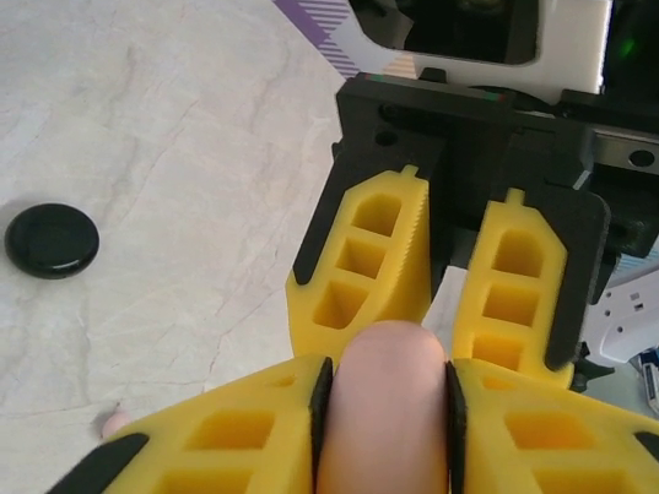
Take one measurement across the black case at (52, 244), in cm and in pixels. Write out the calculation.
True size ≈ 4.7 cm
Edges: (52, 204), (52, 278)
Size in pixels = 278 - 204 = 74 px
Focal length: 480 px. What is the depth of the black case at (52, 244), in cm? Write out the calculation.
Distance = focal length × true size / size in pixels = 480 × 4.7 / 74 = 30.5 cm
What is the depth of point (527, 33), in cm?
9.6
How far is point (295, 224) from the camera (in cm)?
46.8
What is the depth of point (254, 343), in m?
0.38
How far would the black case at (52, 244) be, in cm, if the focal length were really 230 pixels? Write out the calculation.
Distance = focal length × true size / size in pixels = 230 × 4.7 / 74 = 14.6 cm
